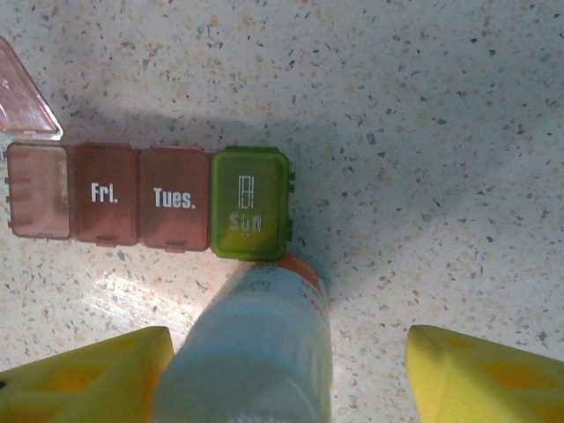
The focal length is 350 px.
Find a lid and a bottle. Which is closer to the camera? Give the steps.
Lid: pixel (173, 172), depth ≈ 12.8 cm
Bottle: pixel (251, 363), depth ≈ 7.1 cm
Comparison: 7.1 < 12.8
Closer to the camera: bottle
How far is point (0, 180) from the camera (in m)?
0.161
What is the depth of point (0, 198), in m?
0.162
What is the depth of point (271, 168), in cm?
12.2
